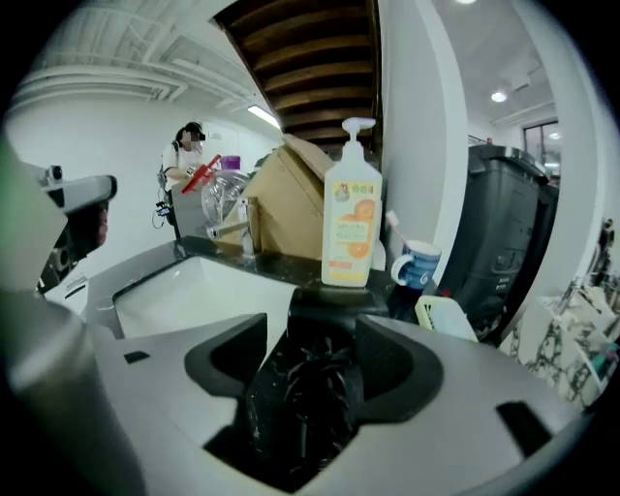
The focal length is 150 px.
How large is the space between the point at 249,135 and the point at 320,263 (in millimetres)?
3498

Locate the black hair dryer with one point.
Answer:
(305, 406)

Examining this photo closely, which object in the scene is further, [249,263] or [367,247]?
[249,263]

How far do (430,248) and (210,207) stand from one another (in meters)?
0.666

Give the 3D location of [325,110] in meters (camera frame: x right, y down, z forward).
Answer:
(0.178, -1.677, 1.450)

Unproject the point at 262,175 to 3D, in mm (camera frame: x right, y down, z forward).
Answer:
(-125, -172, 337)

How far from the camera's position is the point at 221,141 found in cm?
202.9

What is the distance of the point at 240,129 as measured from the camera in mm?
2307

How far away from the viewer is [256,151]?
2.846 meters

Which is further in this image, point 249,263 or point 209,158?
point 209,158

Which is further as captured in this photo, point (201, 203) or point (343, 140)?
point (343, 140)

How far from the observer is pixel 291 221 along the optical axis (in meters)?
0.372

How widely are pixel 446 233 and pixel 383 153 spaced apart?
1.820m

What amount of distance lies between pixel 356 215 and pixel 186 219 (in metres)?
1.029

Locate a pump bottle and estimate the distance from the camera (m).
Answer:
[351, 228], 0.242 m

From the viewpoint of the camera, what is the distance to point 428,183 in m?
0.508

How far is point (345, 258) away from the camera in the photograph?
0.865ft

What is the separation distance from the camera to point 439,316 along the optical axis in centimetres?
18.2

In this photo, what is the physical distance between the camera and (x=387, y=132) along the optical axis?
1.310 metres
